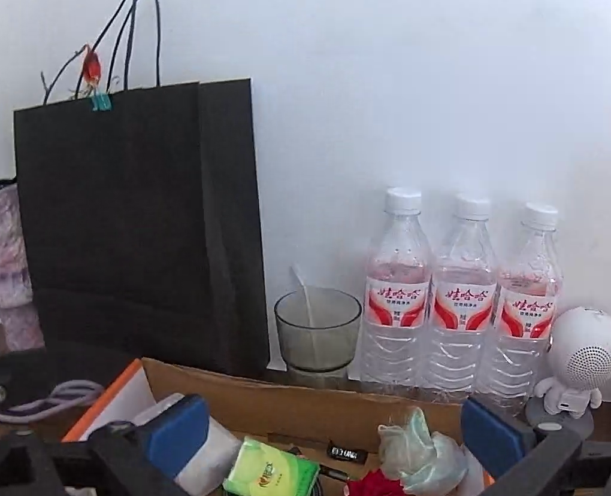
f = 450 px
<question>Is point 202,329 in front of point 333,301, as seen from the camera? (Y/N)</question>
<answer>Y.</answer>
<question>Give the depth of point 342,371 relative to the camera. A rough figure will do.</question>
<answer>About 43 cm.</answer>
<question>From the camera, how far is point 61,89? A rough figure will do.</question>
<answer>About 43 cm.</answer>
